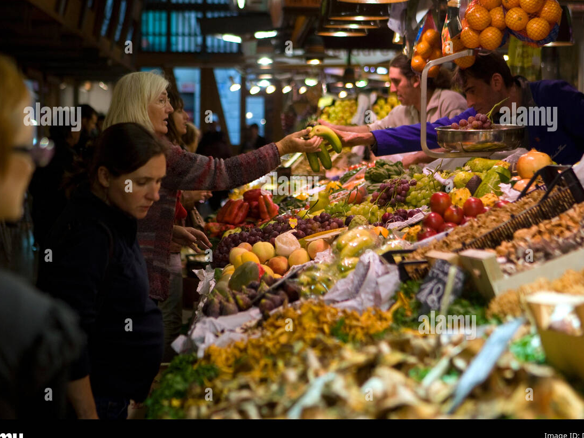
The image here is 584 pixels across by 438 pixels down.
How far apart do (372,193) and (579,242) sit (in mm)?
2470

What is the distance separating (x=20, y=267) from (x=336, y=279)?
7.08 meters

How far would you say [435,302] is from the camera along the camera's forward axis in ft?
6.99

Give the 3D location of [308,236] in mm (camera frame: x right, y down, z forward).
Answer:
(90, 100, 3984)

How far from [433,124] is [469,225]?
217 centimetres

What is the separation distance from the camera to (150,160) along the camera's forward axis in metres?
2.42

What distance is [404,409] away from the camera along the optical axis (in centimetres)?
159

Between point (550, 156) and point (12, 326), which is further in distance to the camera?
point (550, 156)

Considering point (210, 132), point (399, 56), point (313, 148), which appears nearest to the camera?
point (313, 148)

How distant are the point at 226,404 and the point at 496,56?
3151mm

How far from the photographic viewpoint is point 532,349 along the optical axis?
1.78 m

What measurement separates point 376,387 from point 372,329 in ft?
1.51

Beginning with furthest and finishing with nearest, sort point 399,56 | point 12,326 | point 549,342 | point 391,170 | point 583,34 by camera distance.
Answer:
1. point 583,34
2. point 399,56
3. point 391,170
4. point 549,342
5. point 12,326

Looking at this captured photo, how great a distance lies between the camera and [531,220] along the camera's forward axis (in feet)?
8.50

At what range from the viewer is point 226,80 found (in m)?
24.4

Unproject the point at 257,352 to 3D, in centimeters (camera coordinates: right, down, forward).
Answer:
(-10, 40, 211)

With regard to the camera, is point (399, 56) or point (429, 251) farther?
point (399, 56)

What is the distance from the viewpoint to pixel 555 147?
4595 mm

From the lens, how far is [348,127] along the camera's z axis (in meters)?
5.23

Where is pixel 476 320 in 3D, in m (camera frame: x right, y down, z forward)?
(0.53, 0.29, 2.05)

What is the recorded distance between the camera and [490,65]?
4291 mm

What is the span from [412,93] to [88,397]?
15.9 feet

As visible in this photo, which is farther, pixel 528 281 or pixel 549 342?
pixel 528 281
